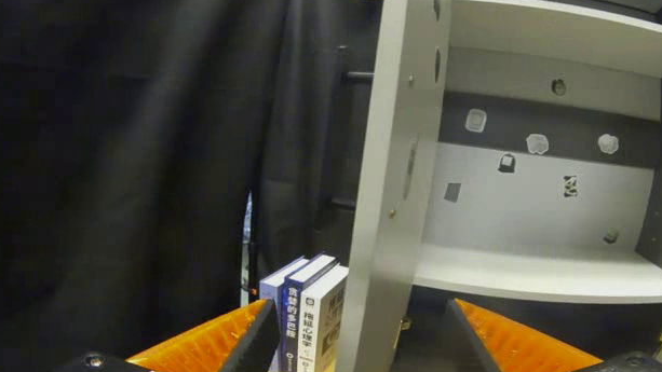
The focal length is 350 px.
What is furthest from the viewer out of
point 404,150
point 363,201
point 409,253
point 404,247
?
point 409,253

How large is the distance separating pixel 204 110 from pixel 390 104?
21.89 inches

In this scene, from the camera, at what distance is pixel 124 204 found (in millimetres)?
510

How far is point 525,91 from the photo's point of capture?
0.590m

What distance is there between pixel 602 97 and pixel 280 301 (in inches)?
29.92

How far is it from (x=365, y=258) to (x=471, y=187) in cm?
54.0

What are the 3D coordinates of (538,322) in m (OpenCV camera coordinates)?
(0.400, 0.325, 0.550)

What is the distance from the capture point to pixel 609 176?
0.540 meters

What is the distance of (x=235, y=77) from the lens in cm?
70.7

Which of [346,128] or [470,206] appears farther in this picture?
[346,128]

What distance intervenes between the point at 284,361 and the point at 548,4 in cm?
81.0

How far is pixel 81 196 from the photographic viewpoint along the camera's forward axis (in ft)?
1.428

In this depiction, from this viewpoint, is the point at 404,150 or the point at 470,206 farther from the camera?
the point at 470,206

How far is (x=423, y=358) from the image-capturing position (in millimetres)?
487

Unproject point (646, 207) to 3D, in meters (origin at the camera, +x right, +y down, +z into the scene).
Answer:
(0.661, 0.075, 0.505)

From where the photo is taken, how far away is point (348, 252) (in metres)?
0.863

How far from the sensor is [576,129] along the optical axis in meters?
0.558

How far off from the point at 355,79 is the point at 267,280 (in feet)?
1.818

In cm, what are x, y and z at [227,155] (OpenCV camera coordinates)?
(-22.6, -7.1, 72.5)

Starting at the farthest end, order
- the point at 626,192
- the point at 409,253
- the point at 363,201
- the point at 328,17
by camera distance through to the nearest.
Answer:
the point at 328,17 > the point at 626,192 > the point at 409,253 > the point at 363,201

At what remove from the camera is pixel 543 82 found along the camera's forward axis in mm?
570

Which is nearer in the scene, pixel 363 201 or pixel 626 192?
pixel 363 201

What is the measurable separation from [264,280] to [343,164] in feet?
1.308
